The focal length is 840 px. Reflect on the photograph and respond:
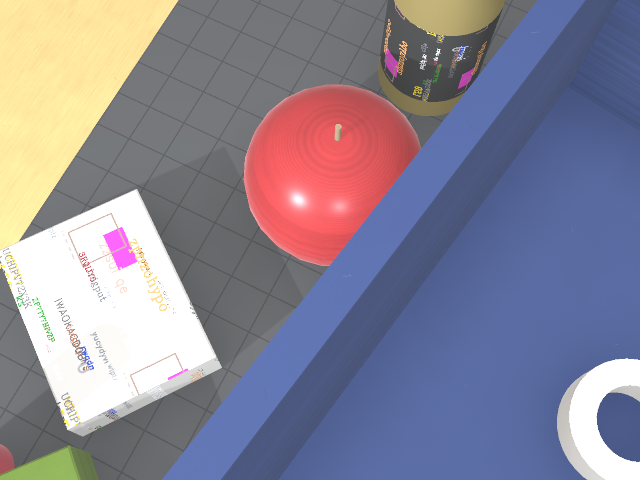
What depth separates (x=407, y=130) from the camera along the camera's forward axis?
13.95 inches

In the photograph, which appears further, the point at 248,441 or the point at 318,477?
the point at 318,477

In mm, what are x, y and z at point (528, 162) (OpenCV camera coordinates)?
(103, -38, 415)

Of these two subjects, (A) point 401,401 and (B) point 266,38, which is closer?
(A) point 401,401

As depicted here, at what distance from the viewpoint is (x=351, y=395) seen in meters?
0.375

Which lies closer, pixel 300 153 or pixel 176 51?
pixel 300 153

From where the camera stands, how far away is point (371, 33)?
442mm

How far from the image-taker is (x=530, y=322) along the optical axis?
38.7cm

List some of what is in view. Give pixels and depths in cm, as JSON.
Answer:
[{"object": "box", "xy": [107, 313], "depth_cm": 36.2}]

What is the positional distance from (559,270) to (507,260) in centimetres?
2.5

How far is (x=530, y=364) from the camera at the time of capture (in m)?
0.381

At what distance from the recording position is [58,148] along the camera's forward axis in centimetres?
113.5

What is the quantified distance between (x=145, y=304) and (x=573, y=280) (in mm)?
198

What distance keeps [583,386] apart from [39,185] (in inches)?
35.85

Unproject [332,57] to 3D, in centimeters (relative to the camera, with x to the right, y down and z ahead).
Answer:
(0.7, -9.5, 43.7)

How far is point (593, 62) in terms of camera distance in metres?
0.402

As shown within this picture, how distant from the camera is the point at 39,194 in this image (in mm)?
1112

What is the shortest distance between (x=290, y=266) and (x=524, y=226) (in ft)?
0.375
